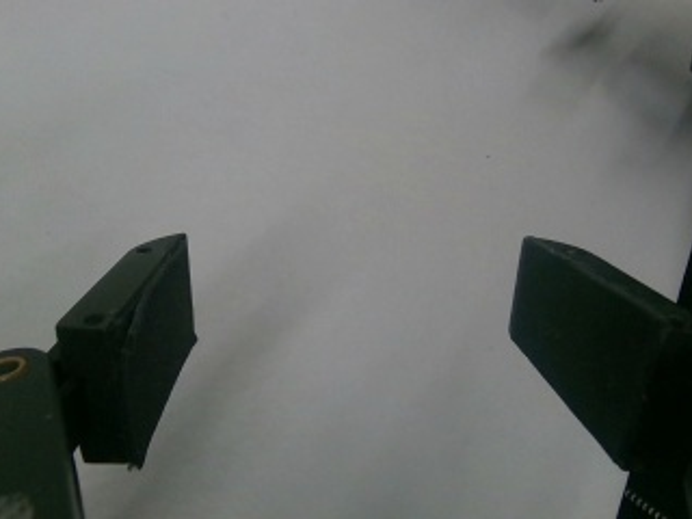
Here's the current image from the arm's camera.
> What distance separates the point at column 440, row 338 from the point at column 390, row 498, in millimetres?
60
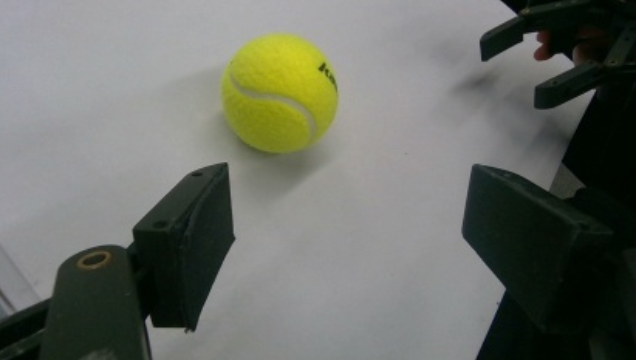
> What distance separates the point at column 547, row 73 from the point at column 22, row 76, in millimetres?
504
